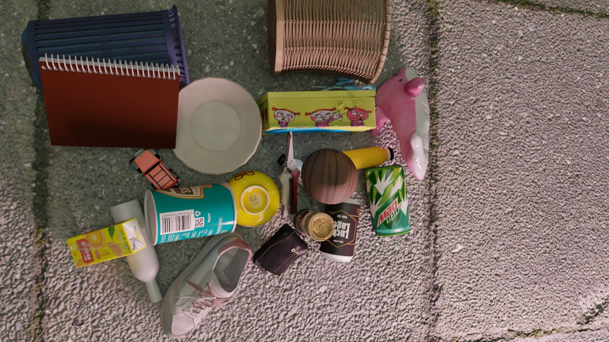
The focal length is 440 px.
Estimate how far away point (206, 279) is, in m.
0.781
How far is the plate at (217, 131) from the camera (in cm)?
85.5
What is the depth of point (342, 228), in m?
0.880
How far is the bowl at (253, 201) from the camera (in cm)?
86.9
